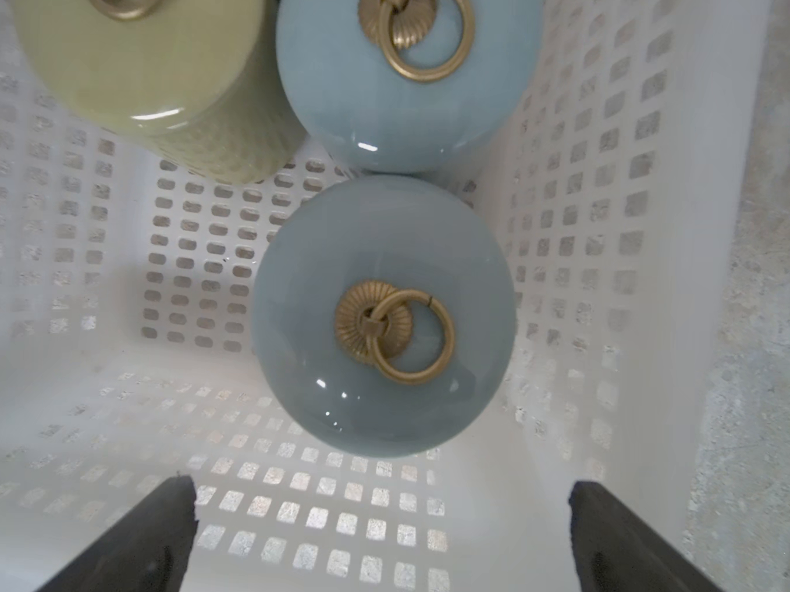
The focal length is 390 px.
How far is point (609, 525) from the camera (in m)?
0.082
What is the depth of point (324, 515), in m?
0.140
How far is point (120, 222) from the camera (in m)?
0.224
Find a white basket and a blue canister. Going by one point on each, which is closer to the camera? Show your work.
White basket: at (49, 372), depth ≈ 18.8 cm
Blue canister: at (410, 1), depth ≈ 10.9 cm
Comparison: 10.9 < 18.8
Closer: blue canister
